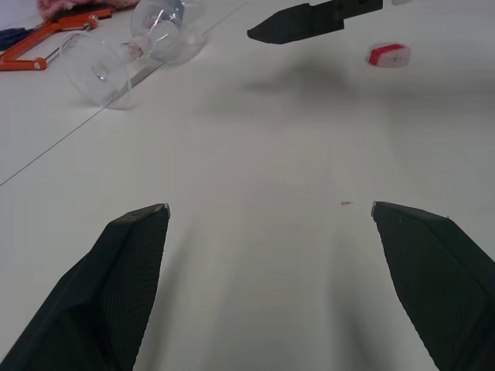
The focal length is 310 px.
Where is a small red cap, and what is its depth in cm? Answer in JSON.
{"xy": [384, 55], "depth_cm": 30.0}
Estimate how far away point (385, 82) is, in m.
0.279
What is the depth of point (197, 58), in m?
0.355
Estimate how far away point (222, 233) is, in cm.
16.4
